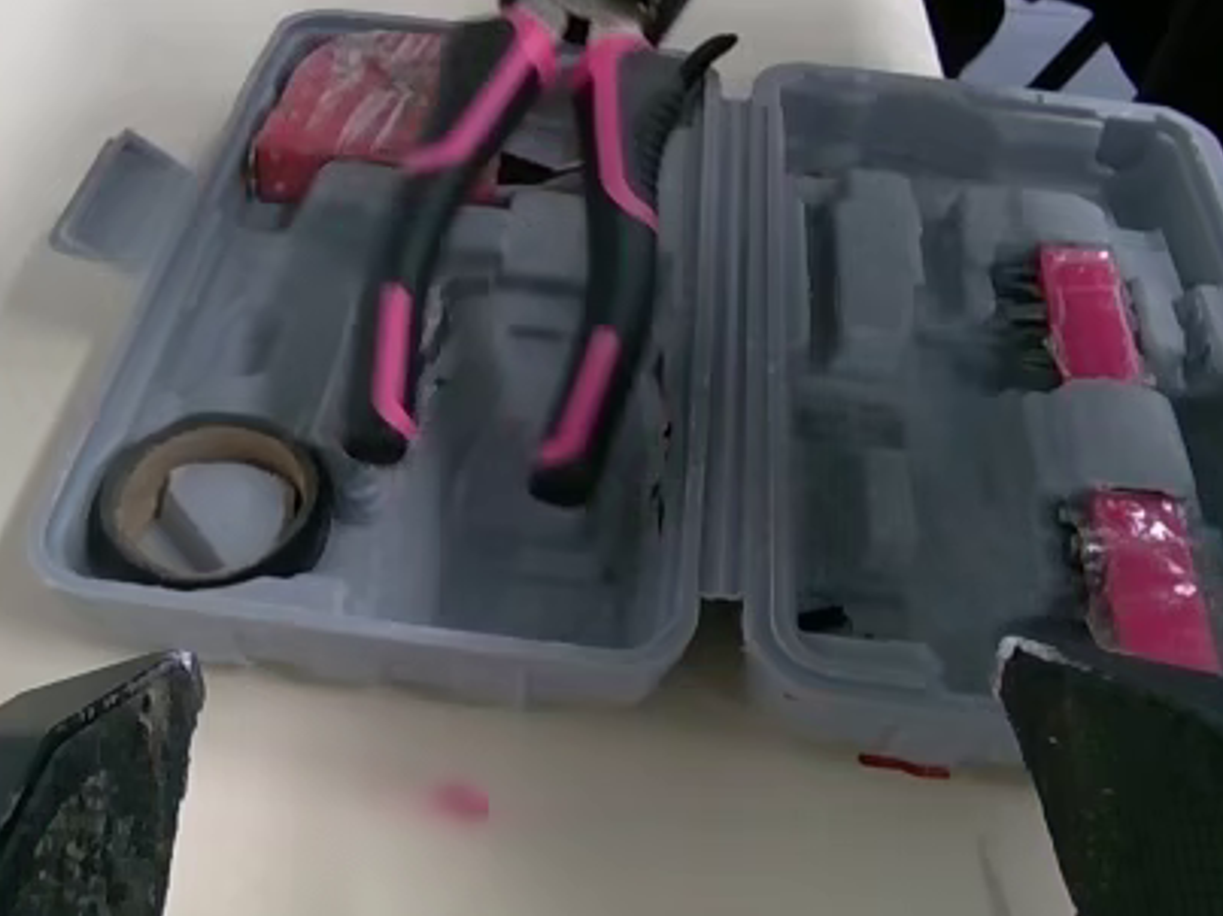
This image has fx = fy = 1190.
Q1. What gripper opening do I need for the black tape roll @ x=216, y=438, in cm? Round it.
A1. About 4 cm.

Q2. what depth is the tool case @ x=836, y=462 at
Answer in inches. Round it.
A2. About 9 in.

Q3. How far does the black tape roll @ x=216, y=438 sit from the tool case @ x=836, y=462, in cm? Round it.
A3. About 12 cm.

